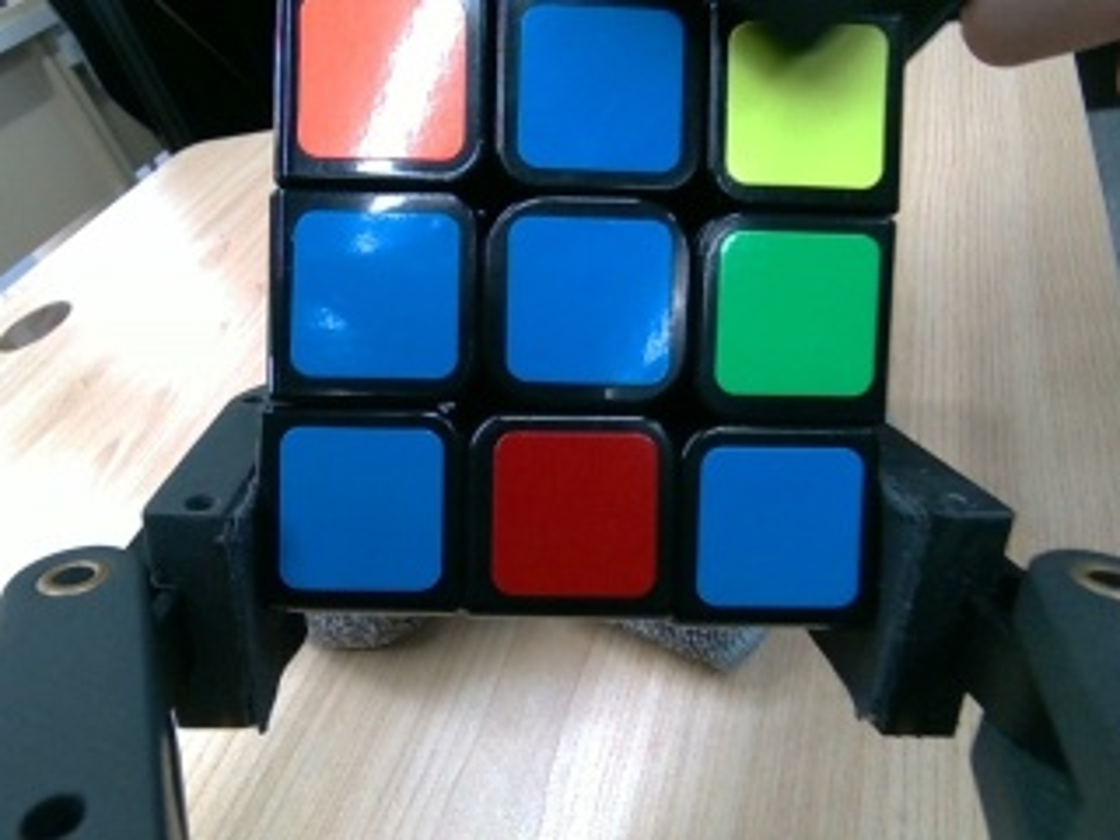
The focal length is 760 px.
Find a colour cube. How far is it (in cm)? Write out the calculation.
Location: (586, 201)
Endpoints: (269, 295), (888, 316)
Size in the image = sqrt((888 - 269)^2 + (316 - 295)^2) = 619 px
Physical size: about 6.2 cm
Depth = focal length * physical size / size in the image = 760 * 6.2 / 619 = 7.6 cm
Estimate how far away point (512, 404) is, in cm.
7.8
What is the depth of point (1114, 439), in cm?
18.5
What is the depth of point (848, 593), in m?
0.078
